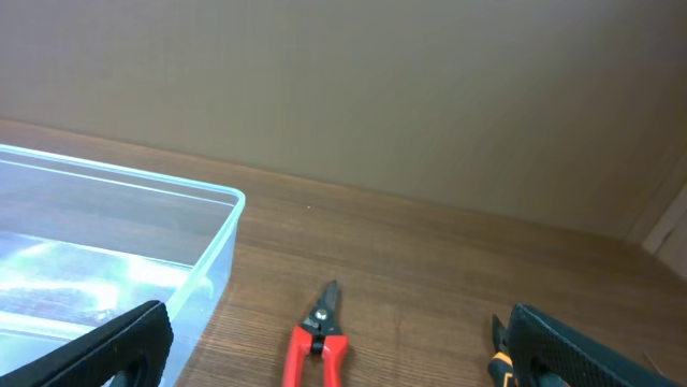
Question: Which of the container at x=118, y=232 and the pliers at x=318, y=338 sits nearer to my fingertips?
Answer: The pliers.

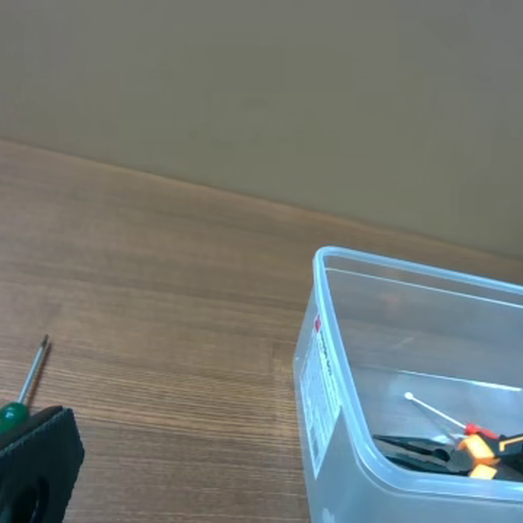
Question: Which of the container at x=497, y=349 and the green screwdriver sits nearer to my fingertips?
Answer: The green screwdriver.

